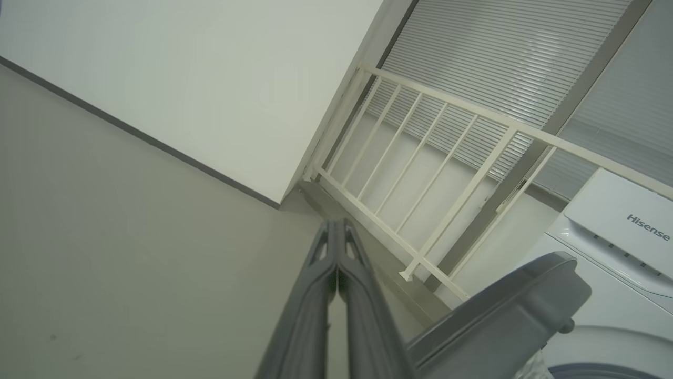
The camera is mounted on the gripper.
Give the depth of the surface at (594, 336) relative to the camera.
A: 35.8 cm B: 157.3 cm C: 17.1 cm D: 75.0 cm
A

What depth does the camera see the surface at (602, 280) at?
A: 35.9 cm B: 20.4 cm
A

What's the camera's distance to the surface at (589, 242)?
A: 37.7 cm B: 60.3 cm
A

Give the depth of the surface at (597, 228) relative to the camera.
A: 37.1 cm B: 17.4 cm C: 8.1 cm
A

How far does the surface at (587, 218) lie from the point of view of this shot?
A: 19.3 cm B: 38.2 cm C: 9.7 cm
B

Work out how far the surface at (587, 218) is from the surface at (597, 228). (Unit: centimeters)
1.9 cm.

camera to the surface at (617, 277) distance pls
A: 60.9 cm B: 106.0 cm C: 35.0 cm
C

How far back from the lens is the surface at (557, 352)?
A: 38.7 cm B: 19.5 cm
A

